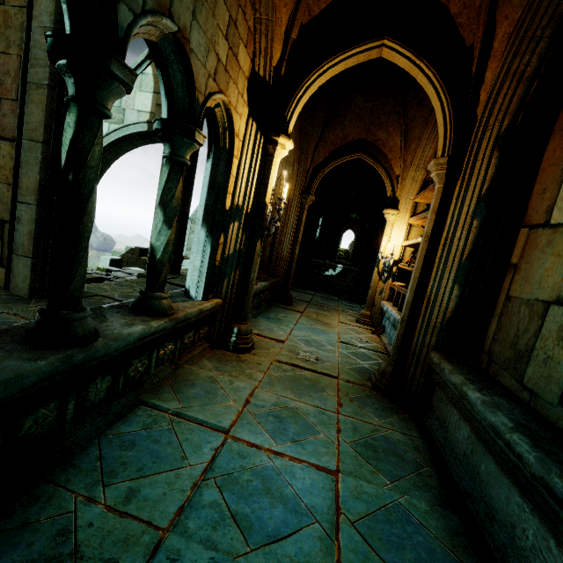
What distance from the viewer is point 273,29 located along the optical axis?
3.42 metres

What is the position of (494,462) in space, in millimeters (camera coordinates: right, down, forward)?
(1671, 1416, 2205)

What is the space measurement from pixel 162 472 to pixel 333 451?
4.81ft

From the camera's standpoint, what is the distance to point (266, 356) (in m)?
4.47

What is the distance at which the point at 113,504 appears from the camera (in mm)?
1719

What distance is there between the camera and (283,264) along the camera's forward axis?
8.12 metres

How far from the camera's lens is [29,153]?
4.42 metres

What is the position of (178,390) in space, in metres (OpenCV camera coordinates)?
(-1.09, 1.14, 2.96)

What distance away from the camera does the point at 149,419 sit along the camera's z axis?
2.51 m

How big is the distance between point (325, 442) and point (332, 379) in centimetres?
144

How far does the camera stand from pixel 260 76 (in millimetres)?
3662

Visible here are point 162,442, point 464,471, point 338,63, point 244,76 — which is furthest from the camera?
point 338,63

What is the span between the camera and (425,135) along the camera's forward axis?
6.39m

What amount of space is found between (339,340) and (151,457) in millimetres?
4385

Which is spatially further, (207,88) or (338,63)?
(338,63)

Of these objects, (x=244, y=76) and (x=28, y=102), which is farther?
(x=28, y=102)

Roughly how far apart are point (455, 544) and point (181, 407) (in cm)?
234

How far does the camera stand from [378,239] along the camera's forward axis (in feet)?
37.0

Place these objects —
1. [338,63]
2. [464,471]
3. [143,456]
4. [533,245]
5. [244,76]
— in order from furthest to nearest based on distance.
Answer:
[338,63], [244,76], [533,245], [464,471], [143,456]

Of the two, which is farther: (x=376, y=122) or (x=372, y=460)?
(x=376, y=122)

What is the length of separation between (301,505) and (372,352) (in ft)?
13.4

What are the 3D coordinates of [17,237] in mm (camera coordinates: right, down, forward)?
(-4328, -727, 4609)

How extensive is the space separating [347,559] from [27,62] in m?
7.13
